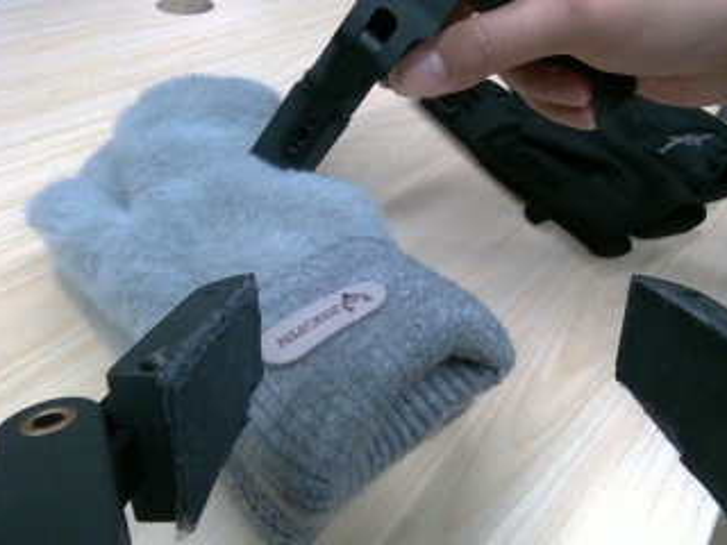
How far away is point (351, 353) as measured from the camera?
12.6 centimetres

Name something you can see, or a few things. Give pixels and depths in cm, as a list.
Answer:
- pale label (326, 321): 13.3 cm

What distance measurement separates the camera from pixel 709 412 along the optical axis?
0.072 meters

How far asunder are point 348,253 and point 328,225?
0.052 feet

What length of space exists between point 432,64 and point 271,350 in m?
0.106

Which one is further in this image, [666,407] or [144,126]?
[144,126]

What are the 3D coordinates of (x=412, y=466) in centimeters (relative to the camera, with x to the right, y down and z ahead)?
(1.7, 6.8, 17.2)

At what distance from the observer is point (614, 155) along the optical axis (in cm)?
29.6

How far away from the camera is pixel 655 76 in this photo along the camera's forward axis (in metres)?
0.171

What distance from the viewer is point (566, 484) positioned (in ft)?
0.554

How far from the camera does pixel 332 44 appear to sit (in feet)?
0.512

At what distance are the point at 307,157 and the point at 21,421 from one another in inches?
5.32

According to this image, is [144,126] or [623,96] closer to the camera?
[623,96]

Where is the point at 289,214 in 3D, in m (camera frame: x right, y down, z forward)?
(-0.024, -0.019, 0.165)

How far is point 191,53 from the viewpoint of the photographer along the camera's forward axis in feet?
1.271

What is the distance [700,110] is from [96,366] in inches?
16.26

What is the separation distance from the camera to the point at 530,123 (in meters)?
0.322
